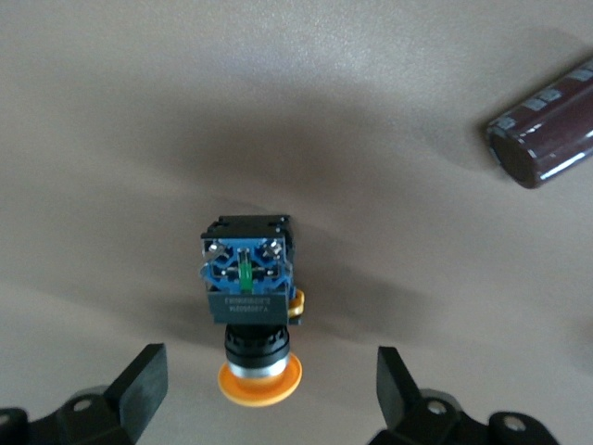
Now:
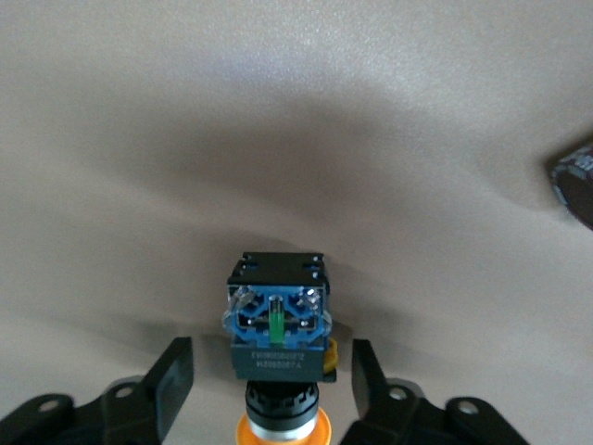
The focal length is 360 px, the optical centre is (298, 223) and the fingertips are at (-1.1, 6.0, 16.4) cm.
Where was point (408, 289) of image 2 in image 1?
[374, 251]
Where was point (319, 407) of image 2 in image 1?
[290, 351]
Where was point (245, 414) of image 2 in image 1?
[226, 361]
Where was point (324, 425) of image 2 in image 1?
[296, 367]
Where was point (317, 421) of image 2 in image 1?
[288, 362]
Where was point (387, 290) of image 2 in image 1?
[361, 256]
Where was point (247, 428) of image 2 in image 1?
[228, 371]
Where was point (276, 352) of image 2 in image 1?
[246, 298]
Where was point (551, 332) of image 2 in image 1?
[498, 283]
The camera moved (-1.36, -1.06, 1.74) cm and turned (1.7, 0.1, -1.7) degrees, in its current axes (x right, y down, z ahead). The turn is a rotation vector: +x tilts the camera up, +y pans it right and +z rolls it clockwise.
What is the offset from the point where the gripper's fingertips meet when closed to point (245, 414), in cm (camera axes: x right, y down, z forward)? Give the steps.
Same point in image 1: (226, 361)
Lens distortion: small
With the camera's turn undone = (226, 361) rotated by (-1.7, -0.1, 1.7) degrees = (220, 371)
Parallax in y = 371 - 414 = -43 px
Pixels from centre = 371 - 223 = 148 px
Depth = (focal length · move down - pixels from centre · move ahead) / parallax = (360 · (-1.06) - 148 · 1.74) / (-43) = (-381.6 - 257.52) / (-43) = -639.12 / (-43) = 14.9 cm
Right of the camera = (x - centre x) · depth / focal length = (245 - 298) · 14.9 / 360 = -2.2 cm
Down from the camera = (y - centre y) · depth / focal length = (414 - 223) · 14.9 / 360 = 7.9 cm
From the fingertips = (right, down, depth) - fingertips = (-2.2, 7.9, 14.9) - (-1.1, 6.0, 16.4) = (-1.1, 1.9, -1.5) cm
Would closing now pinch that exact spot? no
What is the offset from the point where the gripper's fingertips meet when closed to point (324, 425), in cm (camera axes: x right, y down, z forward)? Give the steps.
Same point in image 1: (296, 367)
Lens distortion: small
With the camera's turn undone = (296, 367) rotated by (-1.7, -0.1, 1.7) degrees = (291, 379)
Parallax in y = 379 - 425 = -46 px
Pixels from centre = 379 - 223 = 156 px
Depth = (focal length · move down - pixels from centre · move ahead) / parallax = (360 · (-1.06) - 156 · 1.74) / (-46) = (-381.6 - 271.44) / (-46) = -653.04 / (-46) = 14.2 cm
Right of the camera = (x - centre x) · depth / focal length = (324 - 298) · 14.2 / 360 = 1.0 cm
Down from the camera = (y - centre y) · depth / focal length = (425 - 223) · 14.2 / 360 = 8.0 cm
From the fingertips = (right, down, depth) - fingertips = (1.0, 8.0, 14.2) - (-1.1, 6.0, 16.4) = (2.1, 2.0, -2.2) cm
Would closing now pinch that exact spot? no
